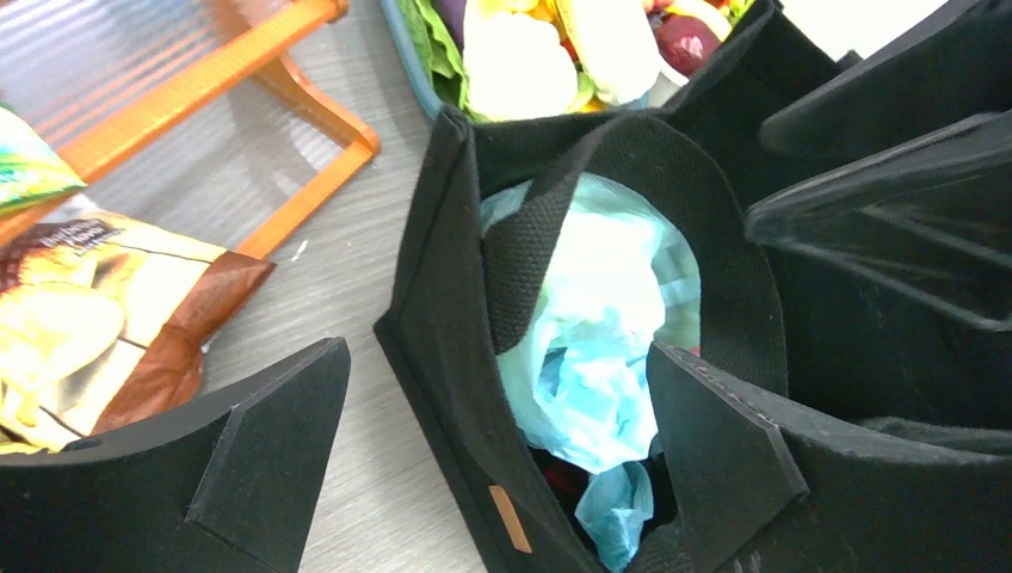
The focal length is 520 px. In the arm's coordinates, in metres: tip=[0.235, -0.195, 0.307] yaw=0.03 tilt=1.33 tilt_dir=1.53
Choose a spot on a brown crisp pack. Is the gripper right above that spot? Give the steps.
Brown crisp pack: pixel (121, 291)
Spot straight below the gripper: (396, 467)
Error right in the image: about -0.186 m
Error up in the image: about 0.086 m
Image right, in the arm's axes = (cos(yaw), sin(yaw)) = (cos(0.03), sin(0.03)) = (1.000, 0.030)
Image up, in the arm's axes = (-sin(yaw), cos(yaw)) = (-0.030, 1.000)
Move = error right * image right + error up * image up = -0.186 * (1.000, 0.030) + 0.086 * (-0.030, 1.000) = (-0.189, 0.080) m
New position = tip + move = (0.235, -0.195) + (-0.189, 0.080) = (0.046, -0.115) m
Distance to move = sqrt((-0.189)^2 + 0.080^2) = 0.205 m
Lined up (within 0.02 m)? 0.205 >= 0.02, so no
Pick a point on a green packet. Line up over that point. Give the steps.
Green packet: pixel (39, 178)
Spot straight below the gripper: (396, 467)
Error right in the image: about -0.202 m
Error up in the image: about 0.110 m
Image right, in the arm's axes = (cos(yaw), sin(yaw)) = (cos(0.03), sin(0.03)) = (1.000, 0.030)
Image up, in the arm's axes = (-sin(yaw), cos(yaw)) = (-0.030, 1.000)
Move = error right * image right + error up * image up = -0.202 * (1.000, 0.030) + 0.110 * (-0.030, 1.000) = (-0.205, 0.104) m
New position = tip + move = (0.235, -0.195) + (-0.205, 0.104) = (0.030, -0.091) m
Distance to move = sqrt((-0.205)^2 + 0.104^2) = 0.230 m
Already lined up (within 0.02 m)? 0.230 >= 0.02, so no
